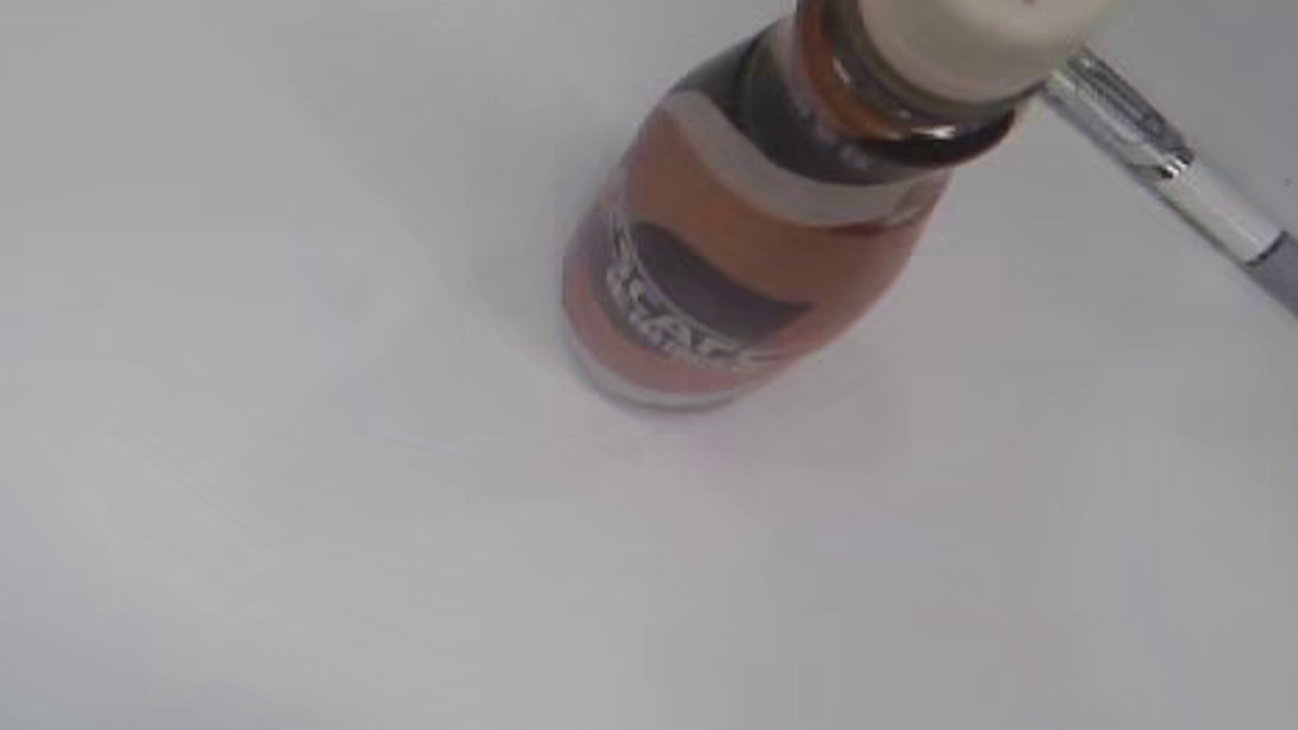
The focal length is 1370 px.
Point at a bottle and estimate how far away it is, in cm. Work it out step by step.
Location: (764, 207)
Edge pixels: (737, 47), (933, 203)
Apparent span = sqrt((933 - 737)**2 + (203 - 47)**2) = 251 px
Real span ~ 4.1 cm
Distance = focal length * real span / apparent span = 1370 * 4.1 / 251 = 22.4 cm
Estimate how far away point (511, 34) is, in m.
0.333
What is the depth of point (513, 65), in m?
0.332
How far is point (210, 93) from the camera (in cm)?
32.0
